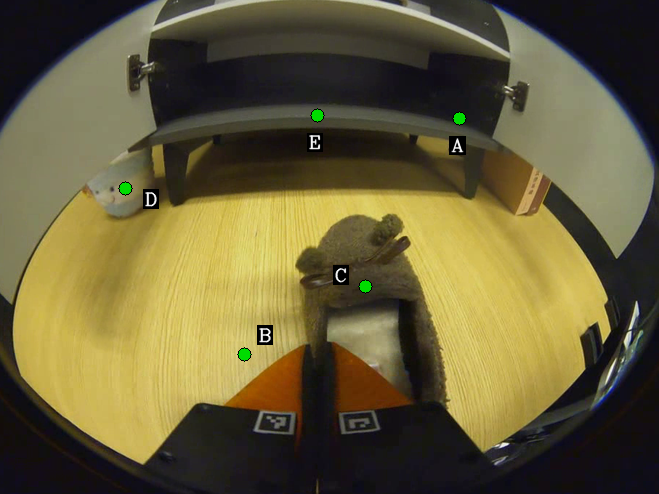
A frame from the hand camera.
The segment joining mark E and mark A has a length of 0.298 metres.
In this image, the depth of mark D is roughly 0.239 metres.
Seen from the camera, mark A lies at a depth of 0.319 metres.
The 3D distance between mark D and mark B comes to 0.321 metres.
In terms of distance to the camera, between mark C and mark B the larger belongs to mark B.
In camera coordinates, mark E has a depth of 0.217 metres.
